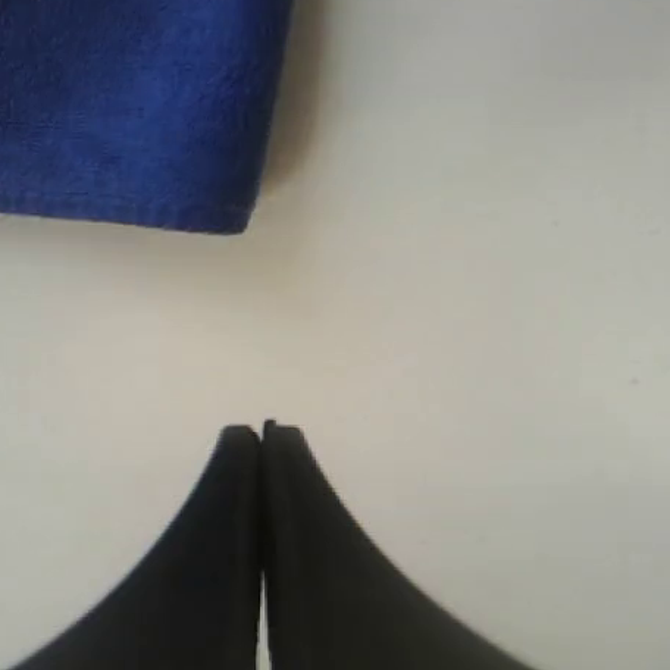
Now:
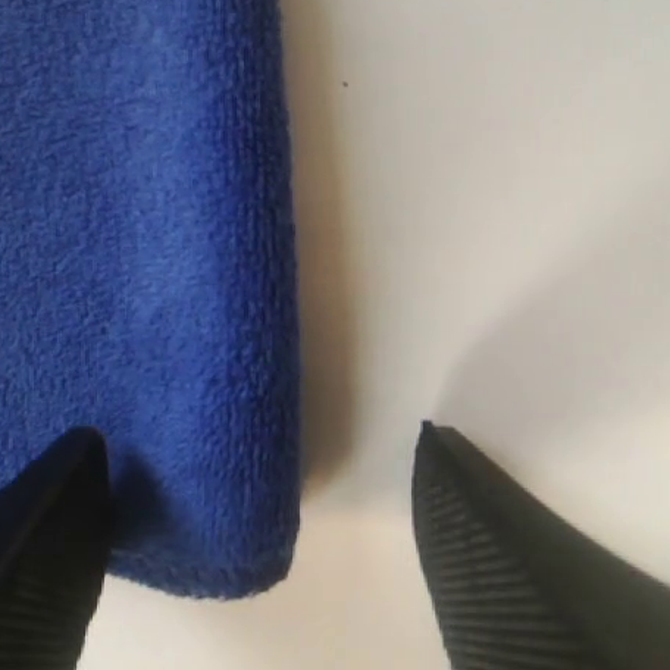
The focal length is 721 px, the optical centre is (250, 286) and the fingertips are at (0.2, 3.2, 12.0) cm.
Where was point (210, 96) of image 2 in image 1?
out of view
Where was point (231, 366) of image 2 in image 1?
[242, 69]
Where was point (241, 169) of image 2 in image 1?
out of view
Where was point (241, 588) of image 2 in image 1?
[206, 225]
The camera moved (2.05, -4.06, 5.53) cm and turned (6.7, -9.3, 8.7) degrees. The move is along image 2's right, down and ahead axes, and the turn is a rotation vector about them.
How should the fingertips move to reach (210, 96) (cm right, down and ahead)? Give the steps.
In image 1: out of view, so can't triangulate
Estimated depth ≈ 10.4 cm
Right of the camera = (x − centre x) × depth ÷ focal length = (210 − 250) × 10.4 ÷ 721 = -0.6 cm
Down from the camera = (y − centre y) × depth ÷ focal length = (96 − 286) × 10.4 ÷ 721 = -2.7 cm
Offset = (right, down, depth) − fingertips = (-0.6, -2.7, 10.4) − (0.2, 3.2, 12.0) = (-0.8, -5.9, -1.6) cm
Between the fingers? no
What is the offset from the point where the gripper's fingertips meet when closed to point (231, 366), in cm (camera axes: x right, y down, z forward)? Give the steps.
In image 1: (242, 69)
Lens distortion: small
With the camera's turn undone = (242, 69) rotated by (-6.7, 9.3, -8.7) degrees = (332, 152)
Disparity in y = 152 − 366 = -214 px
Pixels from centre = 152 − 286 = -134 px
Depth = (focal length × move down − pixels from centre × move ahead) ÷ disparity = (721 × (-4.06) − (-134) × 5.53) ÷ (-214) = (-2927.26 − (-741.02)) ÷ (-214) = -2186.24 ÷ (-214) = 10.2 cm
Right of the camera = (x − centre x) × depth ÷ focal length = (231 − 250) × 10.2 ÷ 721 = -0.3 cm
Down from the camera = (y − centre y) × depth ÷ focal length = (366 − 286) × 10.2 ÷ 721 = 1.1 cm
Offset = (right, down, depth) − fingertips = (-0.3, 1.1, 10.2) − (0.2, 3.2, 12.0) = (-0.5, -2.1, -1.8) cm
Between the fingers? no
